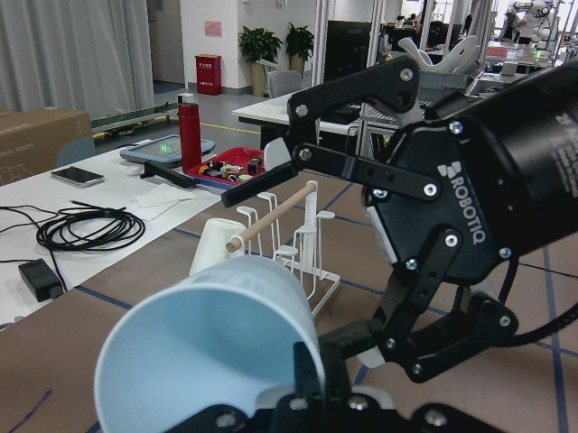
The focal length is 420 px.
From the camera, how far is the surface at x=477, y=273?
about 197 mm
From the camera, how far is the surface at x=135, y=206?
about 1134 mm
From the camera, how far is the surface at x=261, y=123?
about 2150 mm
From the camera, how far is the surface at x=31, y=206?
about 1104 mm
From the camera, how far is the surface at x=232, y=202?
about 196 mm
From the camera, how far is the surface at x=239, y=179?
about 1267 mm
